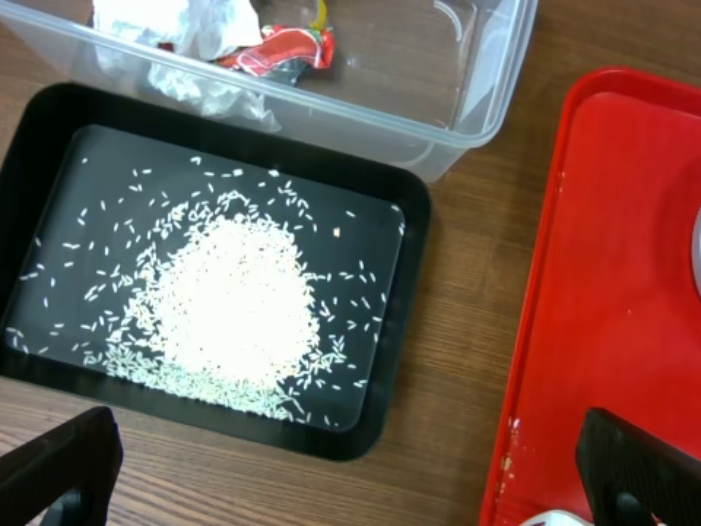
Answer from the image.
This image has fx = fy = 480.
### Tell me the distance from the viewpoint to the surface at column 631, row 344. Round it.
It's about 34 cm away.

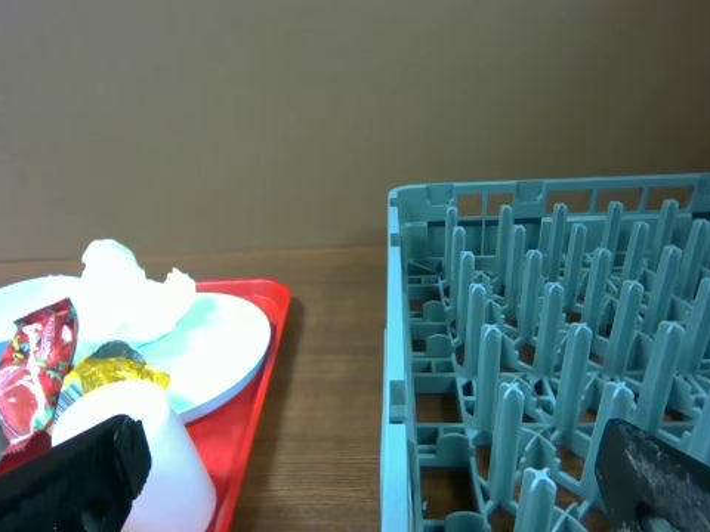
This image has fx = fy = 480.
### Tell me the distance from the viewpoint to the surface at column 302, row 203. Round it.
It's about 61 cm away.

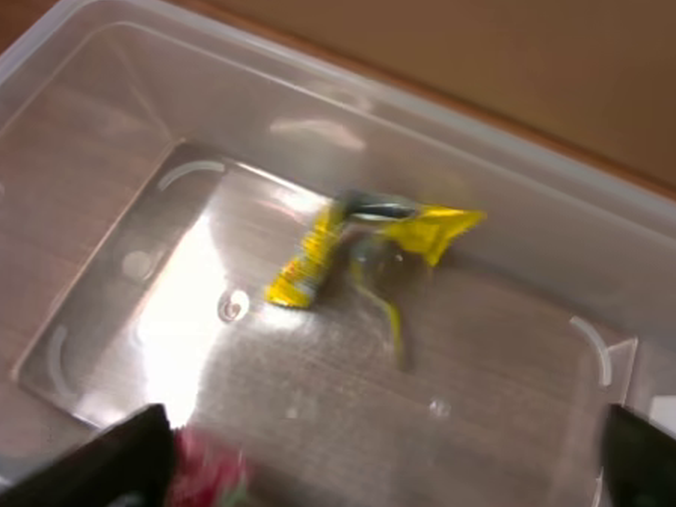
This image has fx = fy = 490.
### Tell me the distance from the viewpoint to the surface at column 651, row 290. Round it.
It's about 20 cm away.

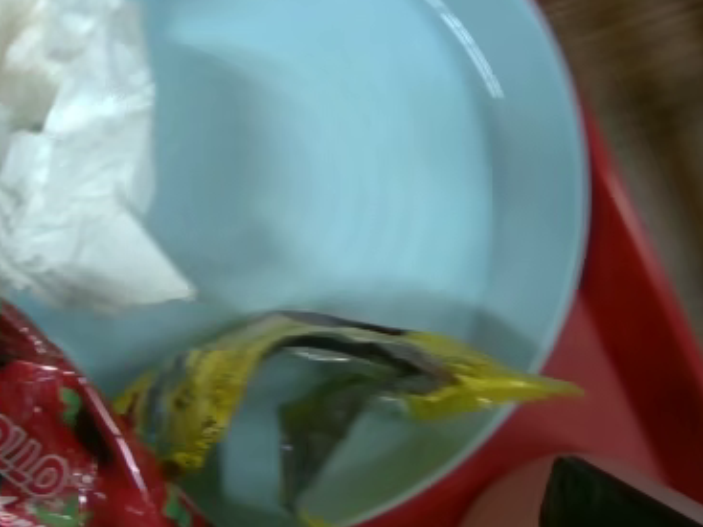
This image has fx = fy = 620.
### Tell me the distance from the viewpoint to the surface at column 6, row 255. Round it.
It's about 12 cm away.

